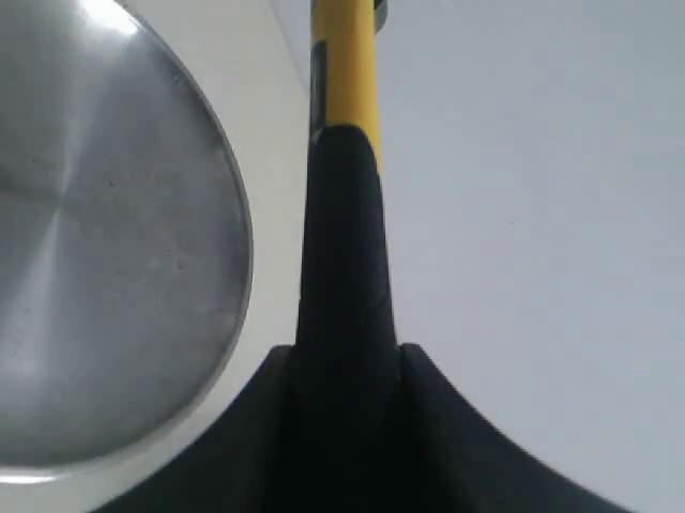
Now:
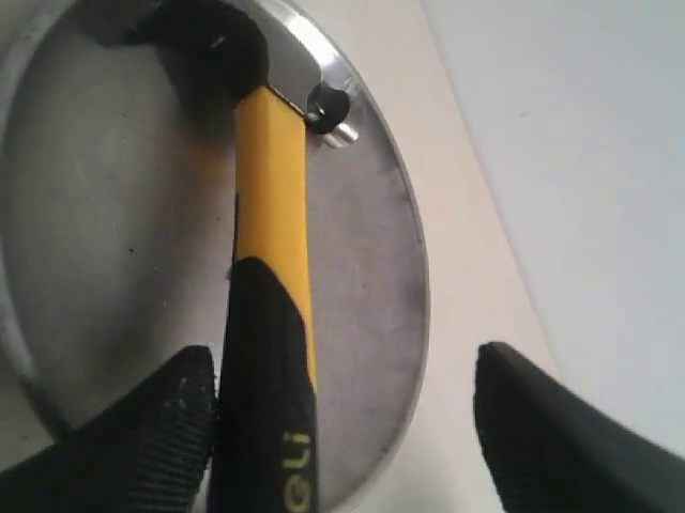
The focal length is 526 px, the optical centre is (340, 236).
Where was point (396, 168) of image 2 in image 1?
[219, 168]
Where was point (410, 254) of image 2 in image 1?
[228, 247]
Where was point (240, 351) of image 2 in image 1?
on the gripper
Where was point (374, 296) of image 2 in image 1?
[179, 279]
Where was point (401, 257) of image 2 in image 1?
[218, 248]
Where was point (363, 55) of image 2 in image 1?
[203, 71]
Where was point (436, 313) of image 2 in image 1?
[265, 314]
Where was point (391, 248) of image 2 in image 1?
[206, 238]
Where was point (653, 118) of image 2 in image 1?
[473, 149]
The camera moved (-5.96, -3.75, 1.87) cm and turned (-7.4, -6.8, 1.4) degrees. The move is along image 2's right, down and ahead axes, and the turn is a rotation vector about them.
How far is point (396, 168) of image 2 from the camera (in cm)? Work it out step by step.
Match in image 1: (219, 168)
Lens distortion: small
Corrected for the turn = (219, 168) rotated by (7.4, 6.8, -1.4) degrees = (279, 102)
Disparity in x = 279 - 396 = -117 px
Pixels from centre = 279 - 340 = -61 px
Depth = (focal length · move right - pixels from centre · move ahead) / disparity = (526 · (-5.96) - (-61) · 1.87) / (-117) = (-3134.96 - (-114.07)) / (-117) = -3020.89 / (-117) = 25.8 cm
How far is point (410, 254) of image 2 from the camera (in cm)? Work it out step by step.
Match in image 1: (228, 247)
Lens distortion: small
Corrected for the turn = (228, 247) rotated by (7.4, 6.8, -1.4) degrees = (291, 181)
Disparity in x = 291 - 410 = -119 px
Pixels from centre = 291 - 340 = -49 px
Depth = (focal length · move right - pixels from centre · move ahead) / disparity = (526 · (-5.96) - (-49) · 1.87) / (-119) = (-3134.96 - (-91.63)) / (-119) = -3043.33 / (-119) = 25.6 cm
